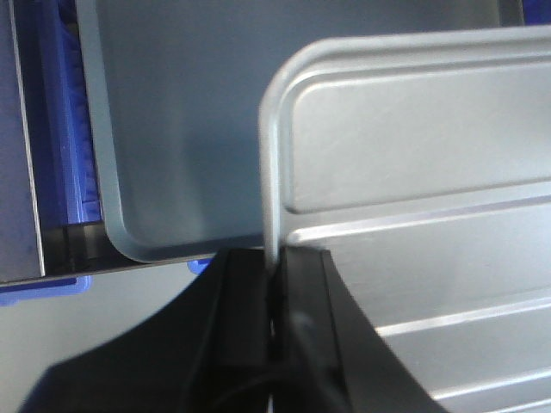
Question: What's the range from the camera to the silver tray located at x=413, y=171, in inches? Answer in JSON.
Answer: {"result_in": 5.4}

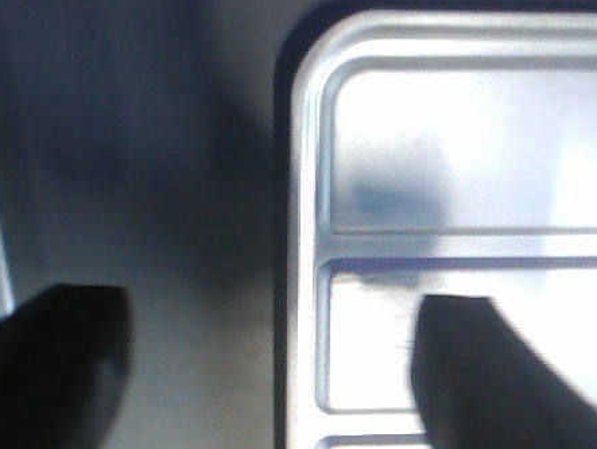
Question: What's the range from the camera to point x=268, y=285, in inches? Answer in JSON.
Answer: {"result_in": 6.0}

